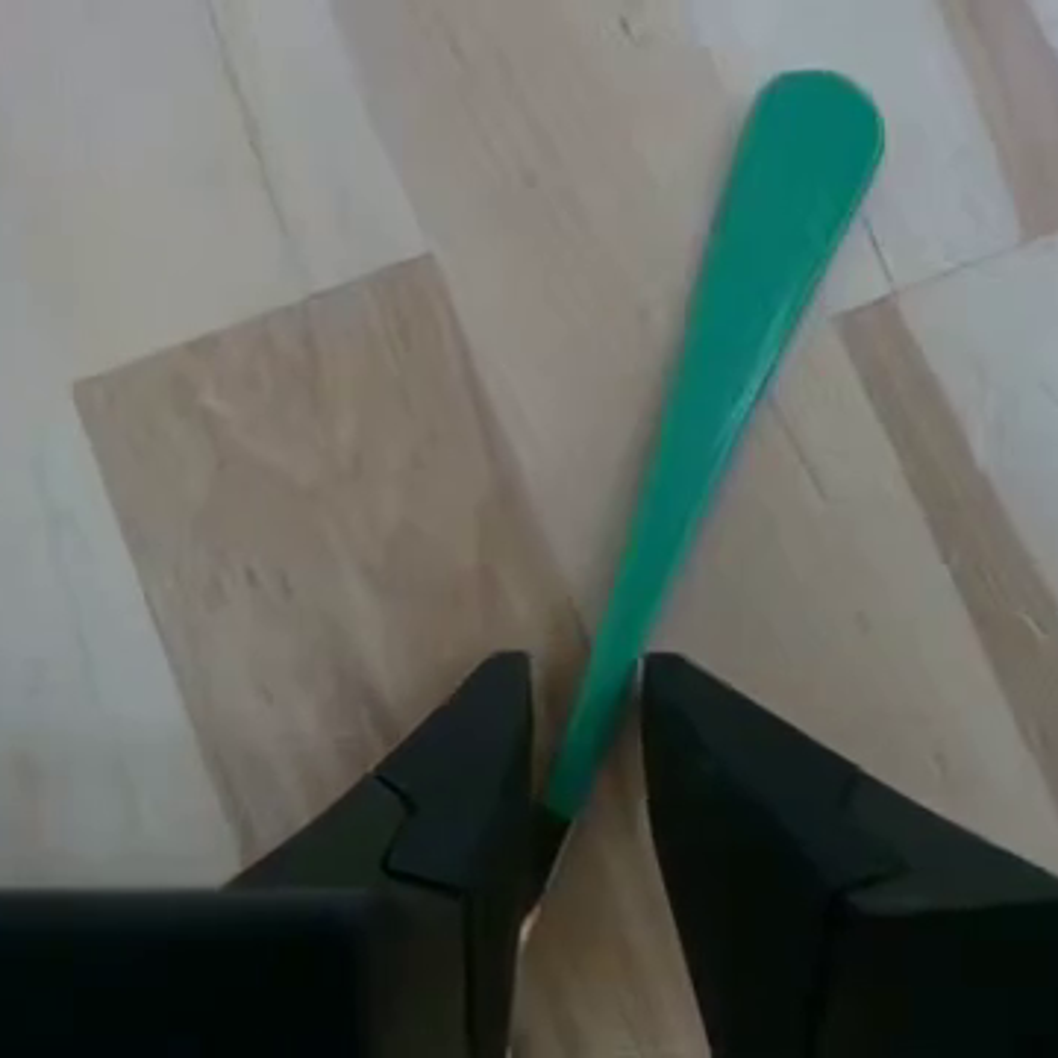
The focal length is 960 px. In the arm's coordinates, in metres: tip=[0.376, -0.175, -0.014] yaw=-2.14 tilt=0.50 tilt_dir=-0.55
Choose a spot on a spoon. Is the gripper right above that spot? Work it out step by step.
Spoon: at (709, 398)
Going straight down, the gripper lands at: (590, 704)
Offset right in the picture ~ 0.013 m
Offset up in the picture ~ 0.033 m
Picture right, in the arm's axes = (cos(yaw), sin(yaw)) = (cos(-2.14), sin(-2.14)) = (-0.539, -0.842)
Picture up, in the arm's axes = (-sin(yaw), cos(yaw)) = (0.842, -0.539)
Move = offset right * picture right + offset up * picture up = 0.013 * (-0.539, -0.842) + 0.033 * (0.842, -0.539) = (0.021, -0.029) m
Goal = tip + move = (0.376, -0.175) + (0.021, -0.029) = (0.397, -0.204) m
Distance to move = sqrt(0.021**2 + (-0.029)**2) = 0.036 m
Lined up (within 0.02 m)? 0.036 >= 0.02, so no
